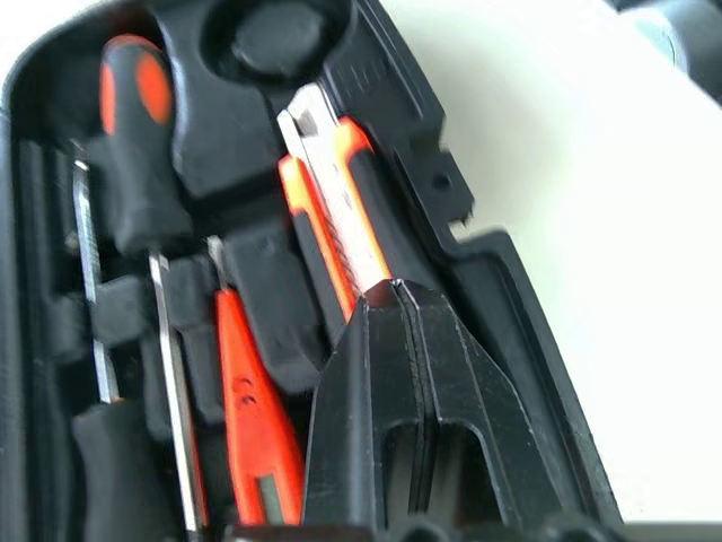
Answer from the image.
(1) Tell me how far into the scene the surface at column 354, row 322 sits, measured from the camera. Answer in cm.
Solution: around 7.6 centimetres
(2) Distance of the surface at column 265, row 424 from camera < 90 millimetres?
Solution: no
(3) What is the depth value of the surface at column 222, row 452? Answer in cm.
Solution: around 12.5 centimetres
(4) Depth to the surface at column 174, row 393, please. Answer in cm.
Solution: around 12.6 centimetres
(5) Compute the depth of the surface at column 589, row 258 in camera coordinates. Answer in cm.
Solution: around 13.7 centimetres
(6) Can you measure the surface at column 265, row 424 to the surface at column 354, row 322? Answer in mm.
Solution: around 56 millimetres
